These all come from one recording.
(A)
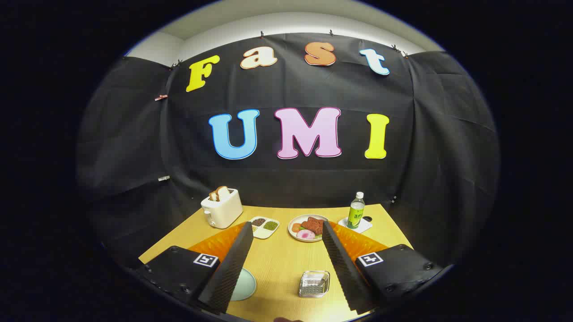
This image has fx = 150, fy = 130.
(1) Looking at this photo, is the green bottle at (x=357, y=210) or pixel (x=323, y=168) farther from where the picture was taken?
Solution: pixel (x=323, y=168)
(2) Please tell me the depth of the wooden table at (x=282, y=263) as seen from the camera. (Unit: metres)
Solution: 0.414 m
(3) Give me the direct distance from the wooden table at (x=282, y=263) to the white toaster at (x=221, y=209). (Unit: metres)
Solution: 0.393 m
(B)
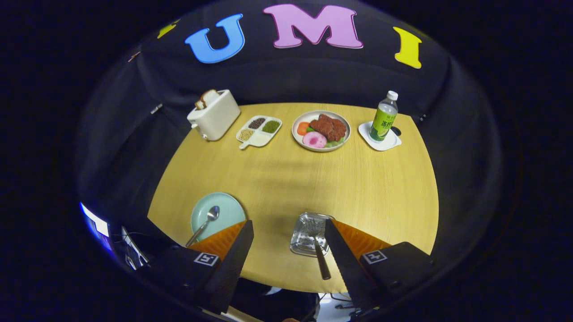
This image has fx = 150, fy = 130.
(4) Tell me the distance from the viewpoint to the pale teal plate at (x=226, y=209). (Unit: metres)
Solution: 0.385 m
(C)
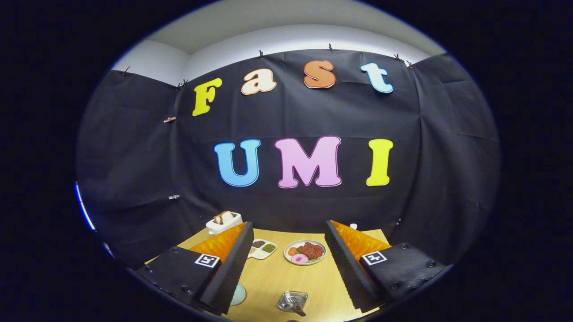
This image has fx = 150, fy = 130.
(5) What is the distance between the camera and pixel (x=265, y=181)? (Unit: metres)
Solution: 0.858 m
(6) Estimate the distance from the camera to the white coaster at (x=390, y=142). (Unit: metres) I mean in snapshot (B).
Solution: 0.401 m
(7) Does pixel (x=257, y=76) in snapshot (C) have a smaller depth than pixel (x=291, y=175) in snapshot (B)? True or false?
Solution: false
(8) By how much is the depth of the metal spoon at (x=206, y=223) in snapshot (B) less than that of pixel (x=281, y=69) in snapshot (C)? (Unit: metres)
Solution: 0.387 m
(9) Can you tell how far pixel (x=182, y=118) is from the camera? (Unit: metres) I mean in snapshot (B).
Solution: 0.829 m
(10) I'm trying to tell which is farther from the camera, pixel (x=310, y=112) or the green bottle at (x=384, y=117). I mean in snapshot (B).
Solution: pixel (x=310, y=112)
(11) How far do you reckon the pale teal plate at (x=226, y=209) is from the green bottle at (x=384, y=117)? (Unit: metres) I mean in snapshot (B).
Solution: 0.536 m
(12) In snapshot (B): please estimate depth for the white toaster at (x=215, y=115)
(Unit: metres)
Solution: 0.499 m
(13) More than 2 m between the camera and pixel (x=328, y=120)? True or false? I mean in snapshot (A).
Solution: false
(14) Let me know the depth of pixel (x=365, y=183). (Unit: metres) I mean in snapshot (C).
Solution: 0.769 m
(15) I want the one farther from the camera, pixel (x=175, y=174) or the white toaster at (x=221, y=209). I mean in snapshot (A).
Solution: pixel (x=175, y=174)
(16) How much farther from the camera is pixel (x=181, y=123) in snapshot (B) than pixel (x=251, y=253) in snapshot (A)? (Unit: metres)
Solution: 0.389 m
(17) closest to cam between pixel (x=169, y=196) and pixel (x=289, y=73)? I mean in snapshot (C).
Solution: pixel (x=289, y=73)
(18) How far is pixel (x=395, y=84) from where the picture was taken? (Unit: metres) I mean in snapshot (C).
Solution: 0.639 m
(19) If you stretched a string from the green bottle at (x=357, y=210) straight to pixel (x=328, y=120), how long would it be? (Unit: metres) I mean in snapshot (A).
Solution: 0.542 m
